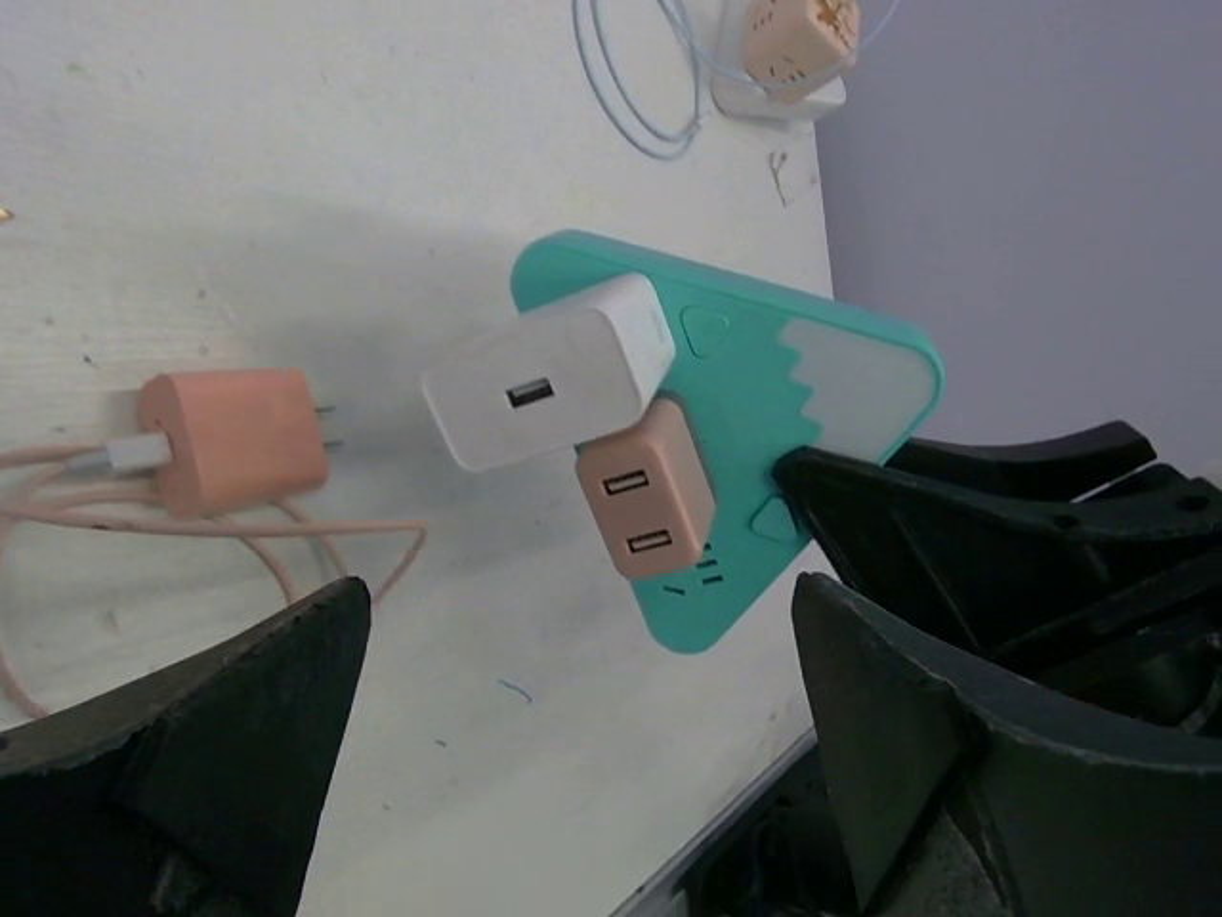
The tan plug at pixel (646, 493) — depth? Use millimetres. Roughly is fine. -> 192
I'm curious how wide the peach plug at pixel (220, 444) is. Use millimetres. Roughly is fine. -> 43
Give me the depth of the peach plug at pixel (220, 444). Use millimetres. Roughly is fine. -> 216
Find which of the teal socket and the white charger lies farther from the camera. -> teal socket
